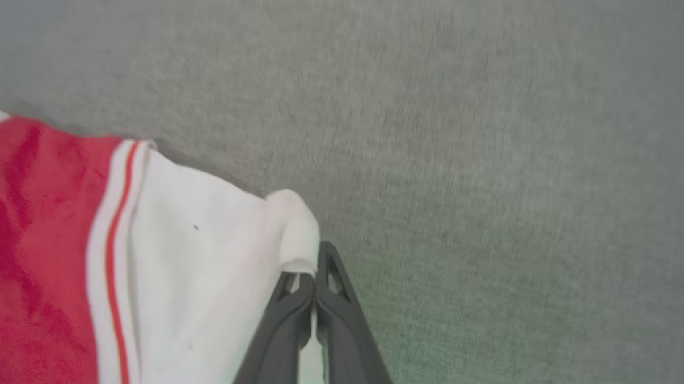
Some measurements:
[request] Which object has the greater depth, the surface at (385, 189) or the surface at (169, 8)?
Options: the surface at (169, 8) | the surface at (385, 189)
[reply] the surface at (169, 8)
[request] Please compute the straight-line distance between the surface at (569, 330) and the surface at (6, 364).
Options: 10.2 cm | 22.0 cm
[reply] 22.0 cm
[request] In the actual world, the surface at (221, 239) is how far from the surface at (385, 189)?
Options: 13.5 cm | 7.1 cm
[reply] 7.1 cm
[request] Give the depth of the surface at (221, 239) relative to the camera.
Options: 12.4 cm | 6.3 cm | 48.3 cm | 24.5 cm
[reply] 12.4 cm
